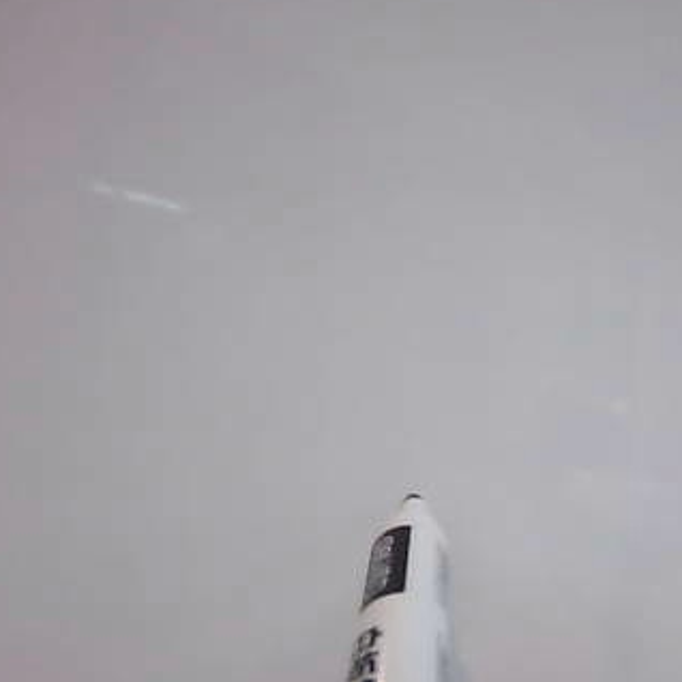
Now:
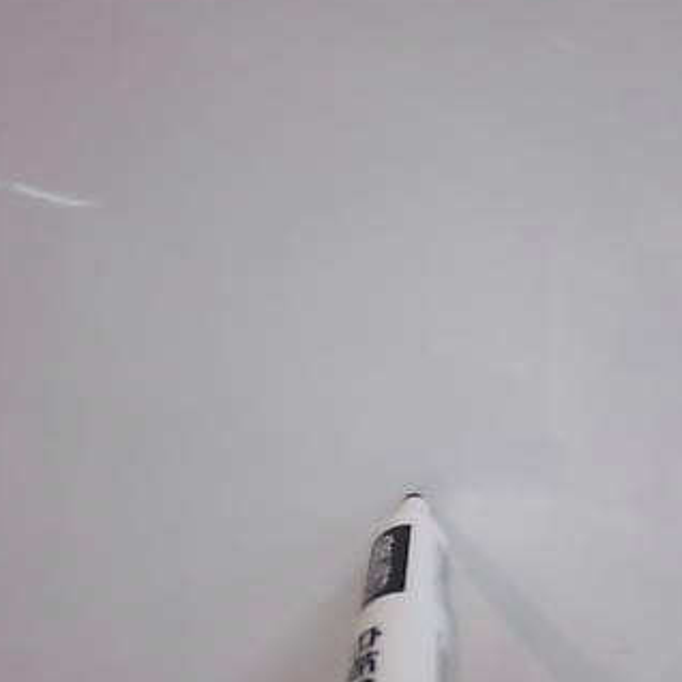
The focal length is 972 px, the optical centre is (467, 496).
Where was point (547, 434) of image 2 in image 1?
out of view
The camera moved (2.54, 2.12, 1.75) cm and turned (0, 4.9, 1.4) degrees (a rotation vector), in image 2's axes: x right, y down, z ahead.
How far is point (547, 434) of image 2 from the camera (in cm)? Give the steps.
Same point in image 1: out of view, so can't triangulate
Depth: about 21.4 cm
